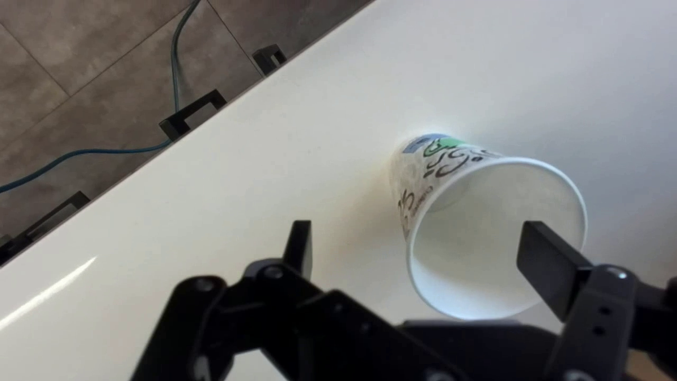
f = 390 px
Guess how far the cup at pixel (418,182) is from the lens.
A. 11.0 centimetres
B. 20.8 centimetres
B
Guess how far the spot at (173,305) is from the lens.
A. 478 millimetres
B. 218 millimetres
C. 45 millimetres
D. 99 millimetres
D
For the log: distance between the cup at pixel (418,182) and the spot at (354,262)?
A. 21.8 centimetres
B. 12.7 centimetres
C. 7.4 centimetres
B
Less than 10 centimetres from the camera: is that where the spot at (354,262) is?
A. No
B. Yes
A
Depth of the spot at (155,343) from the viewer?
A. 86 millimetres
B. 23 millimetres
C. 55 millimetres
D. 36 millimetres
A
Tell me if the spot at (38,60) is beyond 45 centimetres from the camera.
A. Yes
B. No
A
